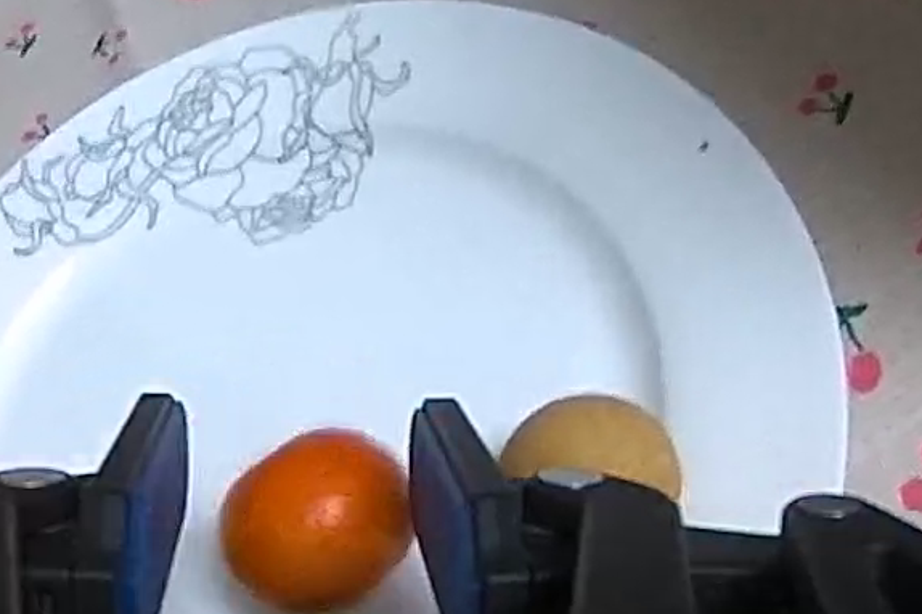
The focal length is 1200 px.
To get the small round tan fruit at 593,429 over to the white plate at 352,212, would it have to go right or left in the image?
Left.
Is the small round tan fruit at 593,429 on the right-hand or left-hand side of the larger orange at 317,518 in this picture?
Right.
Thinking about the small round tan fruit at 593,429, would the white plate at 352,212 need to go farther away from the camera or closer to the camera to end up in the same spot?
Closer.
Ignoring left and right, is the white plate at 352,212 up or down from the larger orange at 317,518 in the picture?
Up.
